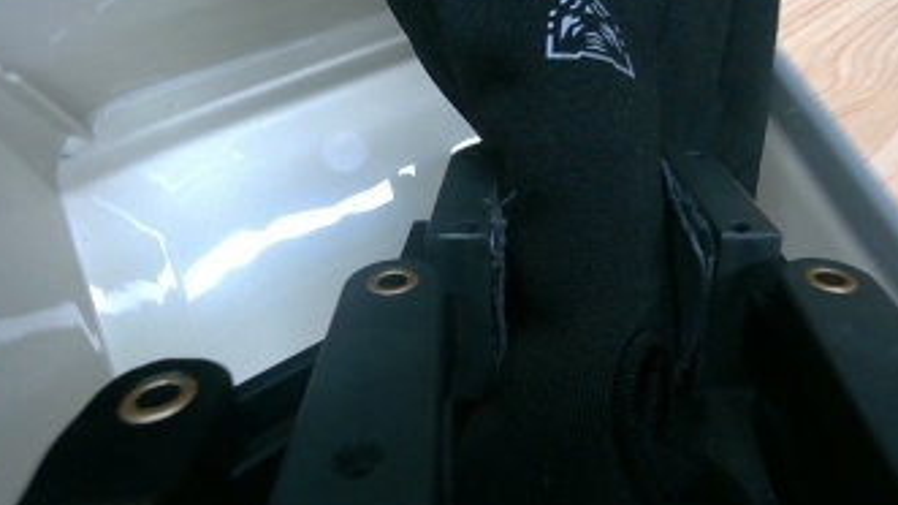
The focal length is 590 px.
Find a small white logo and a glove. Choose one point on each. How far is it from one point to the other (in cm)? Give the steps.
Small white logo: pixel (587, 28), depth ~ 9.6 cm
Glove: pixel (573, 77), depth ~ 9.4 cm
Difference in the image plane ~ 0.9 cm
Depth difference = 9.6 - 9.4 = 0.2 cm
Total distance = sqrt(difference in the image plane**2 + depth difference**2) = sqrt(0.9**2 + 0.2**2) = 0.9 cm
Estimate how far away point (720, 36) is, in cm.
12.0
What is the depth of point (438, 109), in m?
0.223
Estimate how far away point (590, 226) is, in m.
0.090
